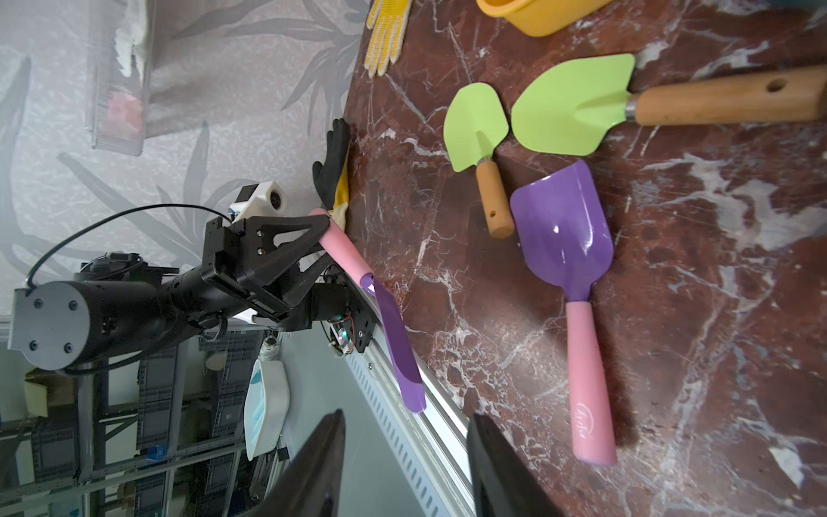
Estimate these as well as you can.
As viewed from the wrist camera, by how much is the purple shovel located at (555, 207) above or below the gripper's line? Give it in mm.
A correction of 17 mm up.
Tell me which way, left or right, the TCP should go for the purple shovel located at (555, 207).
Right!
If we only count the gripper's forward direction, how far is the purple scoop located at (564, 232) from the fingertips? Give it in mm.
Approx. 161 mm.
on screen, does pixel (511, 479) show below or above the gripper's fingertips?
Pixel (511, 479) appears below the gripper's fingertips in the photo.
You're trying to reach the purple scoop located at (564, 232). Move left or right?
For the purple scoop located at (564, 232), it's right.
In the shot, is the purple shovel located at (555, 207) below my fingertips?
No.
